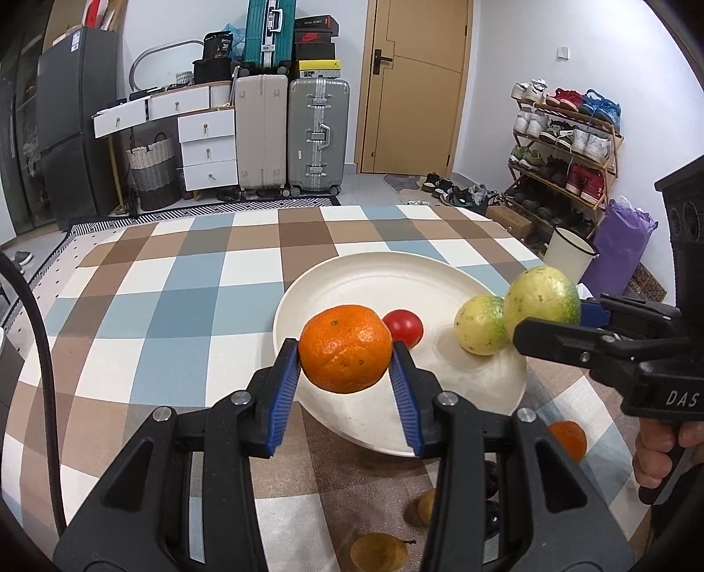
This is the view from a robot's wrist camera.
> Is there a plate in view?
Yes
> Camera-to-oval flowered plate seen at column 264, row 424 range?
I'd need a view that shows the oval flowered plate, and this one doesn't.
